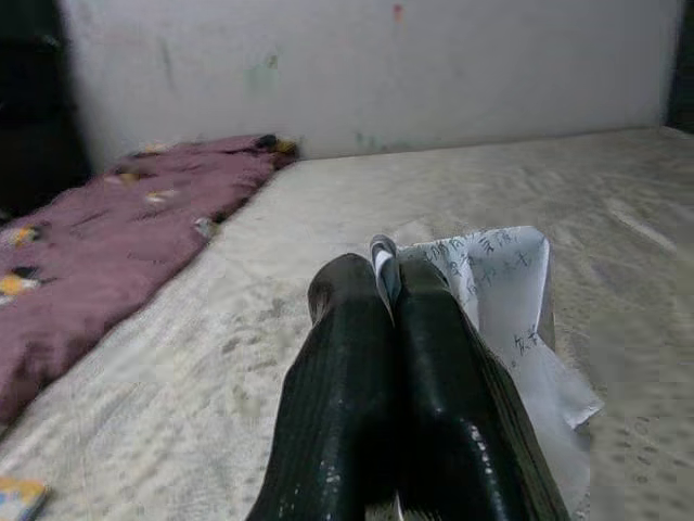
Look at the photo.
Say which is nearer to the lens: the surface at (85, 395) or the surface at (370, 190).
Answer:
The surface at (85, 395).
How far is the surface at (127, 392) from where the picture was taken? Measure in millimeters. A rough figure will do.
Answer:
496 millimetres.
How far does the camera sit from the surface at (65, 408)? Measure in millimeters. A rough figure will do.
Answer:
487 millimetres.
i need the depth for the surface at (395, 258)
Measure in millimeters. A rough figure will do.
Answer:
92 millimetres.
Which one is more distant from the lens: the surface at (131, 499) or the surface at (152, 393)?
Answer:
The surface at (152, 393).
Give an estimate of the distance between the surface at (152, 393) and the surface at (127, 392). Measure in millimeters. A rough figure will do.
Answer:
33 millimetres.
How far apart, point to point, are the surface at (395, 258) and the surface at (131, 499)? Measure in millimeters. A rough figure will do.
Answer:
393 millimetres.
